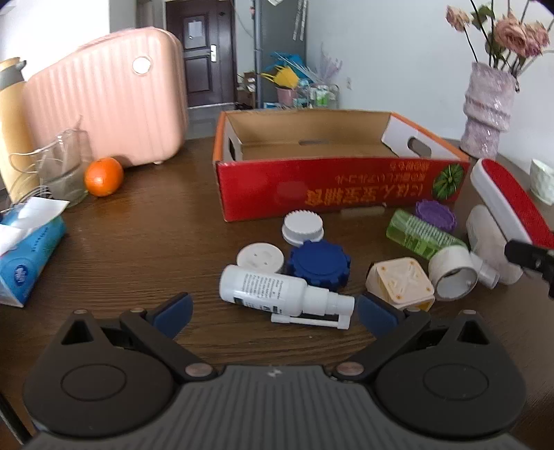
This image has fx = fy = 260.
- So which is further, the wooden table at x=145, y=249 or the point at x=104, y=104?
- The point at x=104, y=104.
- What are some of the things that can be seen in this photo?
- Red box, round orange item, glass jar, flowers, dark table, small white items, black gripper
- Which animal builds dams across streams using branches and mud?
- Beavers build dams across streams using branches and mud.
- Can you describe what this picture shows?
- A black robot gripper reaches over a dark wooden table holding an open box and an assortment of small objects, with a chair and a door in the background.
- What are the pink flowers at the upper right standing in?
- The pink flowers are standing in a patterned vase.
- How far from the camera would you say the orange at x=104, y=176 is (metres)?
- Approximately 0.308 meters.
